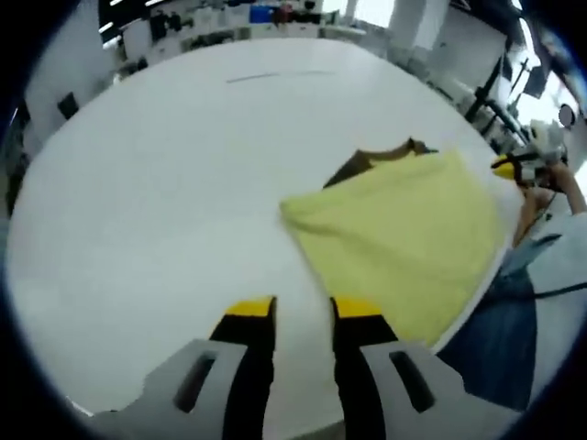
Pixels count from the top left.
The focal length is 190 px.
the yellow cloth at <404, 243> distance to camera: 7 inches
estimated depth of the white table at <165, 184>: 8 inches
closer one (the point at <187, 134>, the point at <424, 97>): The point at <187, 134>
